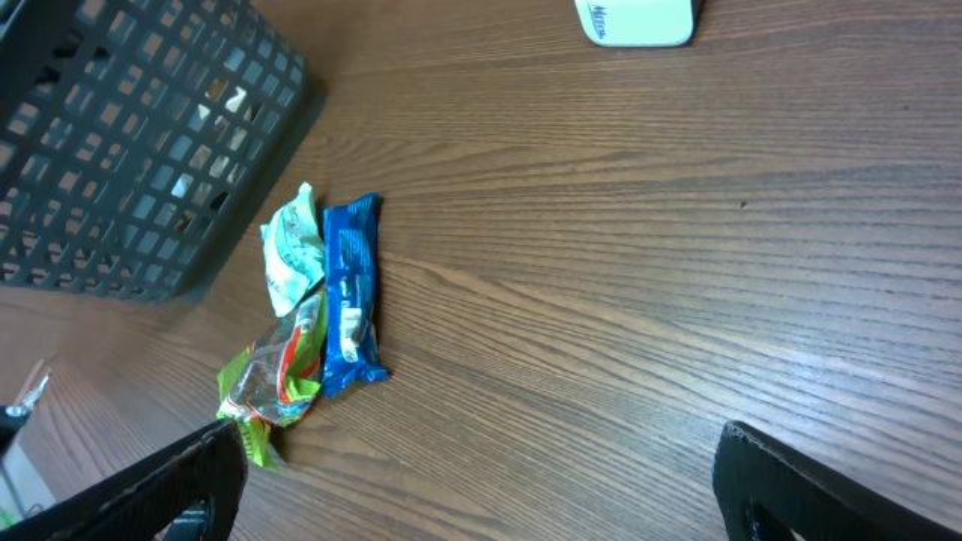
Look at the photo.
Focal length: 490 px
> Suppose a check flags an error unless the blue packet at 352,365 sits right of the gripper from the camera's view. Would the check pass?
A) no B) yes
A) no
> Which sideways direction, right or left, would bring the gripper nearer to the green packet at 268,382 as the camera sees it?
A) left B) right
A) left
